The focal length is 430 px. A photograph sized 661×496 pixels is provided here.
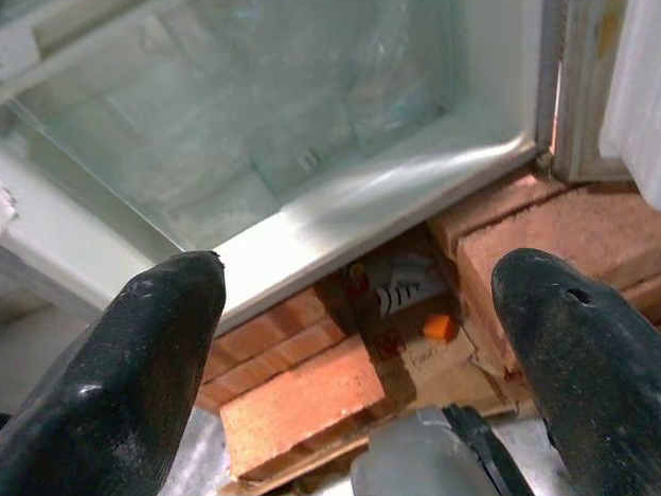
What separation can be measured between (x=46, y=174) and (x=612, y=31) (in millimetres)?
429

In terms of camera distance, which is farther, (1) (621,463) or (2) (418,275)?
(2) (418,275)

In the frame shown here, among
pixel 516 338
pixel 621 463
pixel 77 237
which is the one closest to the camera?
pixel 621 463

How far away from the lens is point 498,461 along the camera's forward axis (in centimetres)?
21.2

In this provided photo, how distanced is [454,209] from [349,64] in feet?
0.600

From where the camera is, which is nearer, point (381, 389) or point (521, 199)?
point (521, 199)

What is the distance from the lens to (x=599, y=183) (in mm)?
410

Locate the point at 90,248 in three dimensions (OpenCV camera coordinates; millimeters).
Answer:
(-205, 0, 368)

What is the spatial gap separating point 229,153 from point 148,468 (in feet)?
1.225

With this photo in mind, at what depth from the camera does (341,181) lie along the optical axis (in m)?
0.464

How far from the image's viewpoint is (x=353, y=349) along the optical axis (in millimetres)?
547

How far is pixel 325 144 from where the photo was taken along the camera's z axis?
44.6 cm

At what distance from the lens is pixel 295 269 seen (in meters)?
0.424

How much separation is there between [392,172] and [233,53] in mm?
192

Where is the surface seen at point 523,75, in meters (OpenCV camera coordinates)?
(0.169, -0.151, 0.371)

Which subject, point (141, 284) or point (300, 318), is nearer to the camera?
point (141, 284)

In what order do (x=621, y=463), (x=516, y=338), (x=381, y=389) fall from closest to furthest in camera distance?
(x=621, y=463), (x=516, y=338), (x=381, y=389)

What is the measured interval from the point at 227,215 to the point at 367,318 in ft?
0.918

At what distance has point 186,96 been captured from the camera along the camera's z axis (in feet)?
1.183

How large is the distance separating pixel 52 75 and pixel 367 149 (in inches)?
11.39

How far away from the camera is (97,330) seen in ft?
0.209

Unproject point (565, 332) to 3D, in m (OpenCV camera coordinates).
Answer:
(0.040, 0.014, 0.072)

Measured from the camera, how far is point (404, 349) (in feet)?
1.953
